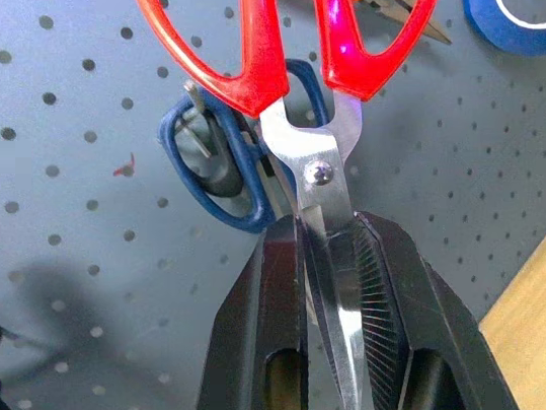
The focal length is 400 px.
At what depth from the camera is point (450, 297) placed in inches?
2.75

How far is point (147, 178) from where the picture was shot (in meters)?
0.22

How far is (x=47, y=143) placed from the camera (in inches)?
7.83

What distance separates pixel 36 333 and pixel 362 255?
198mm

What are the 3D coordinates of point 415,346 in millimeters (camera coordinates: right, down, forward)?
(22, 22, 61)

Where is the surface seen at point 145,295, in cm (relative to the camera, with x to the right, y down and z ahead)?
(-7.2, 5.1, 22.9)

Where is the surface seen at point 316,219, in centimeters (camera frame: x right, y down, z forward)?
(1.1, 0.4, 10.0)

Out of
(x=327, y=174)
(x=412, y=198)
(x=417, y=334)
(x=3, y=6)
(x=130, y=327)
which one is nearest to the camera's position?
(x=417, y=334)

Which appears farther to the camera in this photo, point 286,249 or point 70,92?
point 70,92

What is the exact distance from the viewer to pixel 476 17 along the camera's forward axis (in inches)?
10.08

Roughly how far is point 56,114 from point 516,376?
33.7 centimetres

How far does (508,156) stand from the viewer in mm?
311

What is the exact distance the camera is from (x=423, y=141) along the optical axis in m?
0.28

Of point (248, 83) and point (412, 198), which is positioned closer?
point (248, 83)

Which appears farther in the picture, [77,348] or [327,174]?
[77,348]

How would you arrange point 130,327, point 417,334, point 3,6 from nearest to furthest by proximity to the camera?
point 417,334 → point 3,6 → point 130,327

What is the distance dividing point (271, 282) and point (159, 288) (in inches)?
6.87

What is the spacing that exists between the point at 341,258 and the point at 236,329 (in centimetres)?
4.1

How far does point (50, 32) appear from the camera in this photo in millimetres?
191

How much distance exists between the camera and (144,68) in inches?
8.17

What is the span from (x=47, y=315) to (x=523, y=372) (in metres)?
0.31

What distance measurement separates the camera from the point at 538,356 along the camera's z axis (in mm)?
277

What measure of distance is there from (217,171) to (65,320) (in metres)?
0.12
